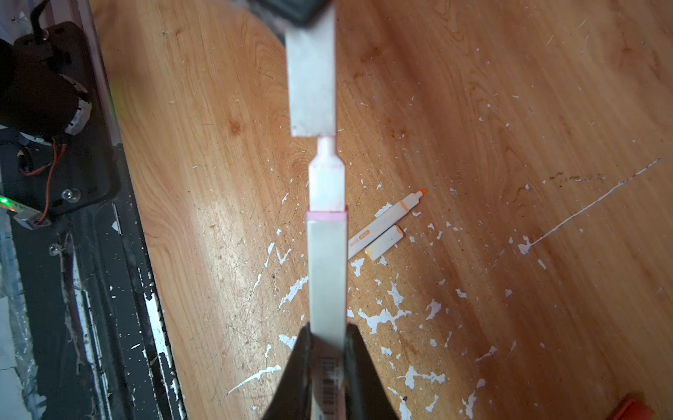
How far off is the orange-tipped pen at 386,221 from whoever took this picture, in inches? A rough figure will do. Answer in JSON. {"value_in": 9}
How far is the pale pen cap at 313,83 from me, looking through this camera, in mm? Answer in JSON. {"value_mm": 64}
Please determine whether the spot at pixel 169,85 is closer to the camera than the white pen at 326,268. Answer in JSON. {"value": false}
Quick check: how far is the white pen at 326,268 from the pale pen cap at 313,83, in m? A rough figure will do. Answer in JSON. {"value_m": 0.05}
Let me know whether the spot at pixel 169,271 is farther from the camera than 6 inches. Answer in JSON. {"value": true}
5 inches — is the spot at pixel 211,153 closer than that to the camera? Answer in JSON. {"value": false}
